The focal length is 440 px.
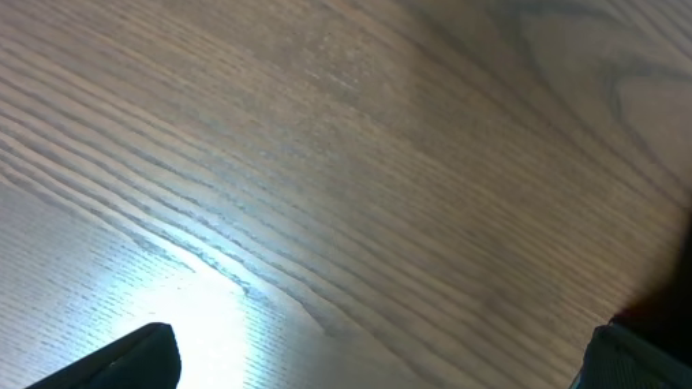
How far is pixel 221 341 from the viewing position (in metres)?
0.307

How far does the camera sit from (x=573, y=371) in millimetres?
320

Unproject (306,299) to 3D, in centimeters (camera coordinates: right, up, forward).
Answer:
(-2.6, -7.2, 30.6)

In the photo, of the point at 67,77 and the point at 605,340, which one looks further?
the point at 67,77

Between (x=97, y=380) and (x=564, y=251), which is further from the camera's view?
(x=564, y=251)

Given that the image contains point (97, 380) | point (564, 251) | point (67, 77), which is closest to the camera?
point (97, 380)

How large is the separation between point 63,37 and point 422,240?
10.24 inches

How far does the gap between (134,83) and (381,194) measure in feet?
0.562

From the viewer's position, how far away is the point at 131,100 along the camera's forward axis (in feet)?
0.940

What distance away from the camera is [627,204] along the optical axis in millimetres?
307

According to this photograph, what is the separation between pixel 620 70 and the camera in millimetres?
296

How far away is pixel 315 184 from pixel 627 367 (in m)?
0.235

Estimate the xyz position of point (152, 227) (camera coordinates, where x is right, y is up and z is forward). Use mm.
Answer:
(-125, -21, 296)

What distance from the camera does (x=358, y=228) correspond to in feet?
0.989

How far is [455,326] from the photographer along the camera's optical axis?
31.2 centimetres

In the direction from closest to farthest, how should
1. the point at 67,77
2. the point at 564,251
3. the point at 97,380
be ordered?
the point at 97,380 < the point at 67,77 < the point at 564,251

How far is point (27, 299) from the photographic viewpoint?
299 millimetres

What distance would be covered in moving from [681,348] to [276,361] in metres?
0.306

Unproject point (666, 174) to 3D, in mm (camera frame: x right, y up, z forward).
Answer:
(234, 15, 305)

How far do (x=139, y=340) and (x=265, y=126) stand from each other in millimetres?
218

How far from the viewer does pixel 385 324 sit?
1.016 ft

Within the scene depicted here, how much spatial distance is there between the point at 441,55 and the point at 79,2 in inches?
8.93

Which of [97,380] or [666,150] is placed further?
[666,150]
